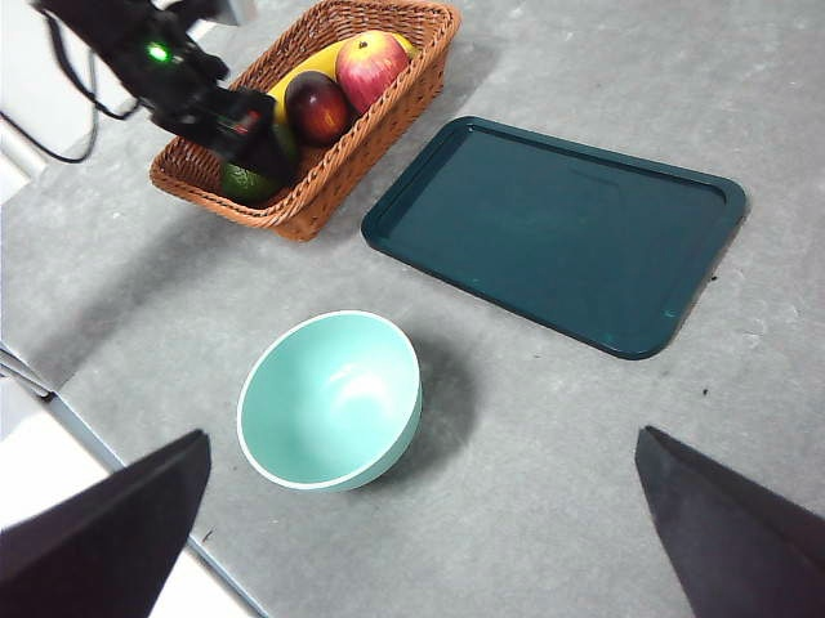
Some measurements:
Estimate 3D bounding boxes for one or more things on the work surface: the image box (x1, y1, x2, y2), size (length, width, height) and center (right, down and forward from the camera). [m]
mint green bowl: [237, 310, 422, 492], [0.117, 0.111, 0.060], [-0.044, 0.067, 0.380] m

